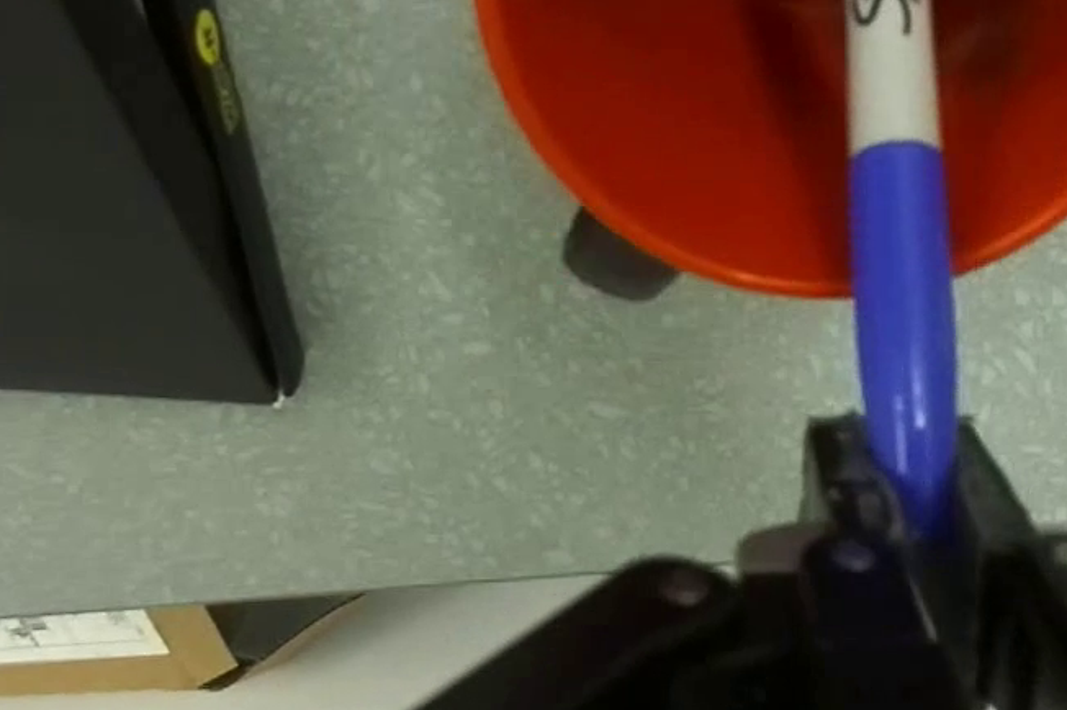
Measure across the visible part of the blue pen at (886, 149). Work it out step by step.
Actual span: about 1.1 cm
Edge pixels: (851, 152), (938, 146)
Apparent span = sqrt((938 - 851)^2 + (152 - 146)^2) = 87 px
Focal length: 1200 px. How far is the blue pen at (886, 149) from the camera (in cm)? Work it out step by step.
Depth = focal length * actual span / apparent span = 1200 * 1.1 / 87 = 15.2 cm
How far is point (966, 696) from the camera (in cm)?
9.8
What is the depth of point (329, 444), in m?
0.32
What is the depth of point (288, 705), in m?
0.67
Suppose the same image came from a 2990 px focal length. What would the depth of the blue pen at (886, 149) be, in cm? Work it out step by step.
Depth = focal length * actual span / apparent span = 2990 * 1.1 / 87 = 37.8 cm
